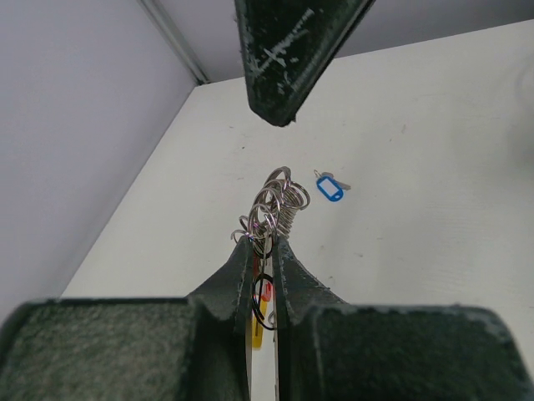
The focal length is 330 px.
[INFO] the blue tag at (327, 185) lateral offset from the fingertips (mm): right 81
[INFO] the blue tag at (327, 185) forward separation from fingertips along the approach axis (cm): 23.1
